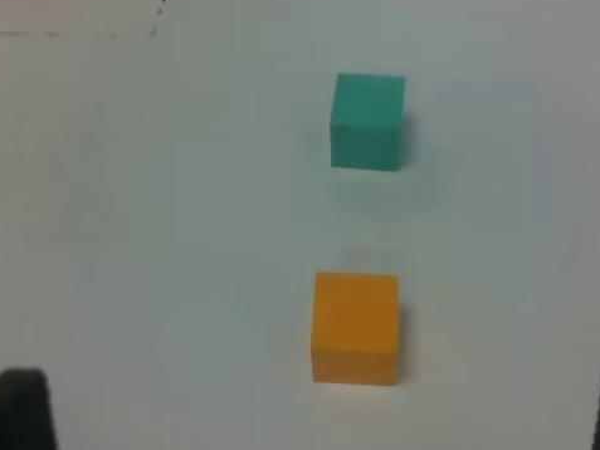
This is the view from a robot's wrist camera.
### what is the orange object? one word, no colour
cube

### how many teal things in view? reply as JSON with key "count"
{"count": 1}

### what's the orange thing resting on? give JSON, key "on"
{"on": "pale grey-white surface"}

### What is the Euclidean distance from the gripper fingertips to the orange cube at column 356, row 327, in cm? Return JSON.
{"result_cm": 23.6}

